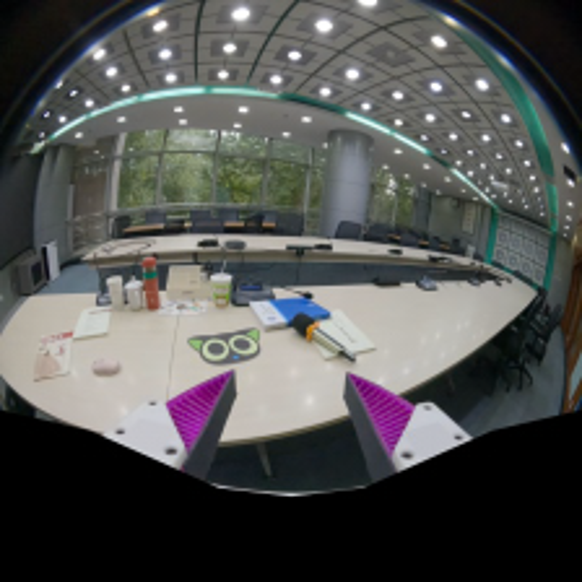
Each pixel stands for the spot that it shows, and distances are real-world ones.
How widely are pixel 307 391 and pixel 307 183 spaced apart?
6187 mm

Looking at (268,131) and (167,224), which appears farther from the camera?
(268,131)

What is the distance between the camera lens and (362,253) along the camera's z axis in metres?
2.557

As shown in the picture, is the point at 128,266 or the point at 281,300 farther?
the point at 128,266

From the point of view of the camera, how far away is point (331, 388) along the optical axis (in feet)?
1.883

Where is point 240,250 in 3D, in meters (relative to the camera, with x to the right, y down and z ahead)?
(-0.463, -0.359, 2.009)

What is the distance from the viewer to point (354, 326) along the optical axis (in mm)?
883

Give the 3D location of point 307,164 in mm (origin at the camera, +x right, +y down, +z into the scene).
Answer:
(455, -3463, 5608)

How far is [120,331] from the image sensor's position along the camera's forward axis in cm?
65.4

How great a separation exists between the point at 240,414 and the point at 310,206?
247.48 inches

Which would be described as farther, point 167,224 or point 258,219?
point 258,219

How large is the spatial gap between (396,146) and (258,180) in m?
3.545

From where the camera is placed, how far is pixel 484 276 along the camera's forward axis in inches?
168.61

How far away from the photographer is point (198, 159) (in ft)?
14.655

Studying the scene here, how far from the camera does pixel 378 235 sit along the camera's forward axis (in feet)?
14.974

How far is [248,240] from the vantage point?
2.562 metres

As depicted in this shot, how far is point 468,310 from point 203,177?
562.6cm

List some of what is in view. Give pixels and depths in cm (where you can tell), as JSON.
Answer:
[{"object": "white sheet", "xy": [92, 326]}, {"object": "large pale table", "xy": [391, 326], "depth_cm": 95.2}]
